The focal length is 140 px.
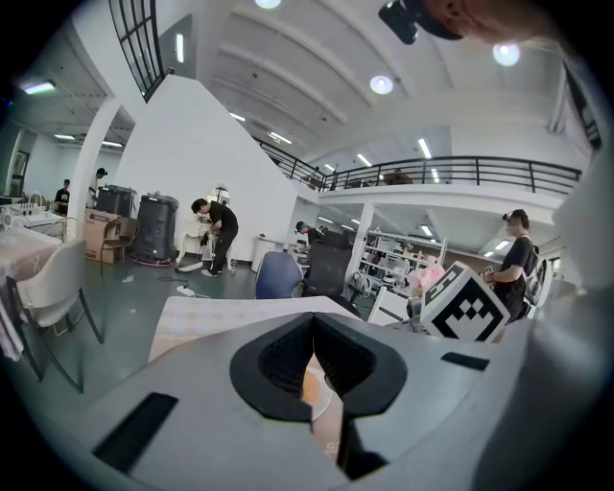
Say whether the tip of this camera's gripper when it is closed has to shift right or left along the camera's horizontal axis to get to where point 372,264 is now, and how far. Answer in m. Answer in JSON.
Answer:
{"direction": "right", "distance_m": 1.561}

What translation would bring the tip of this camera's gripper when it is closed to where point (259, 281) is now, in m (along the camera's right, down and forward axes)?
(-0.377, 0.229, 0.924)

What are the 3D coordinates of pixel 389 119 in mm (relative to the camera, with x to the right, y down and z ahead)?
(2681, -4131, 3539)

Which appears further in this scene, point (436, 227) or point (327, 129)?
point (327, 129)

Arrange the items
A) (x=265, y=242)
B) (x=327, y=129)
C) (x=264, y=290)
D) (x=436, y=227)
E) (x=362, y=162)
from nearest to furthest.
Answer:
(x=264, y=290), (x=265, y=242), (x=436, y=227), (x=327, y=129), (x=362, y=162)

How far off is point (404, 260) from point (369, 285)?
1.021m

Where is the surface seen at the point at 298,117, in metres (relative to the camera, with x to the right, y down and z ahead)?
(-0.425, -5.349, 4.972)

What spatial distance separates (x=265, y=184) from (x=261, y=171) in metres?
0.300

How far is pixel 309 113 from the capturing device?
475.7 cm

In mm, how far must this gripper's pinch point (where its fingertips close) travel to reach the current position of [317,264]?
1457

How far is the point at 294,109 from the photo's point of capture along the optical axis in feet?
15.238

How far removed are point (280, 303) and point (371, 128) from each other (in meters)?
6.093

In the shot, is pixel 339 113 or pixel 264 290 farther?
pixel 339 113

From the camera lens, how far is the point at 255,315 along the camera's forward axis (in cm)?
42.8

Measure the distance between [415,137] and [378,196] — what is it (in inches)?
131.87

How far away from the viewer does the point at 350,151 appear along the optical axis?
5.848 meters

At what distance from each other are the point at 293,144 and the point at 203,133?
5722mm

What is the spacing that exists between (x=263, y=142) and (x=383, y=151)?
487.1 cm

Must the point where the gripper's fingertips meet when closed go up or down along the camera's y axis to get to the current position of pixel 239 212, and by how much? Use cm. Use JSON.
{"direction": "up", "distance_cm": 68.6}

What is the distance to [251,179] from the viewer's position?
274.2 centimetres

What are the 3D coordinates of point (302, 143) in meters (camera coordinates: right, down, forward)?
(-0.323, -5.229, 6.648)

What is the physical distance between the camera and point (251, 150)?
2.594 meters

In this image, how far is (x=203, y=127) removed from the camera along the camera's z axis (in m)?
1.914

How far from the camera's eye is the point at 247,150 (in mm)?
2546

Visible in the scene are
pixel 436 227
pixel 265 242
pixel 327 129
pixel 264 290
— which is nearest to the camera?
pixel 264 290

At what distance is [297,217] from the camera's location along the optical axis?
6078 millimetres

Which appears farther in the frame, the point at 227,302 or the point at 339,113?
the point at 339,113
